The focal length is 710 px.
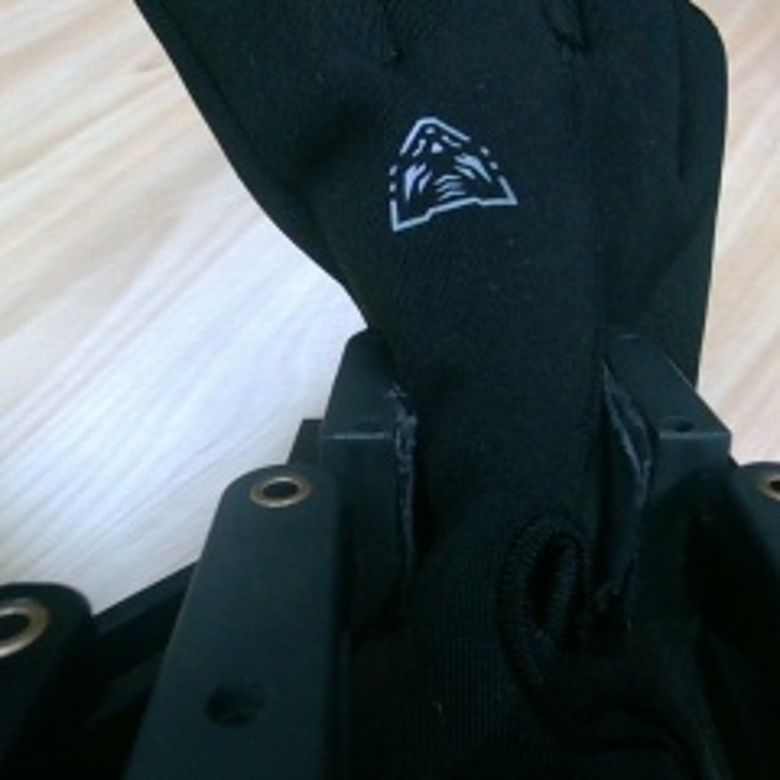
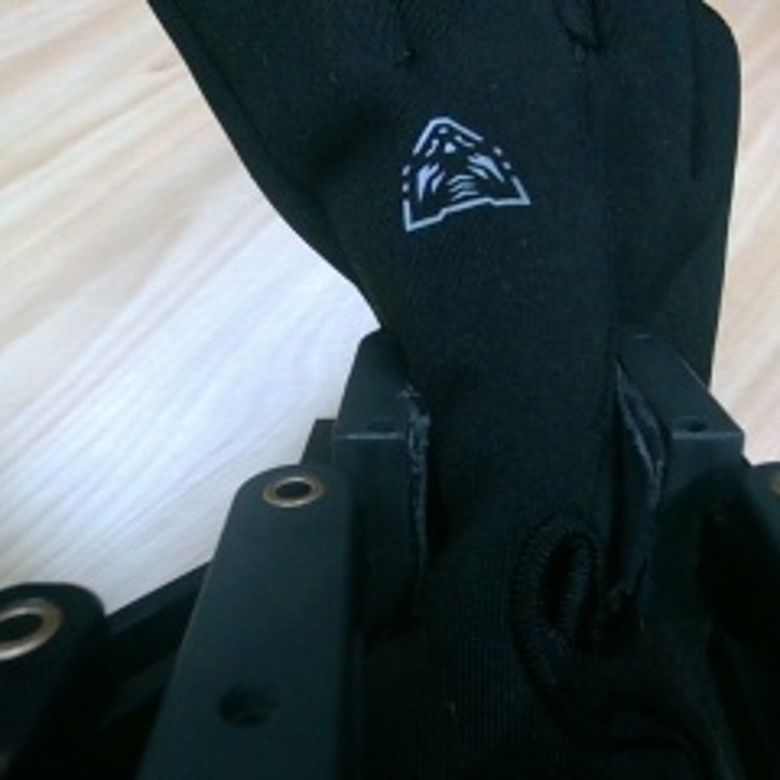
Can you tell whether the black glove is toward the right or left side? right
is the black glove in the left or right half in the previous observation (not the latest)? right
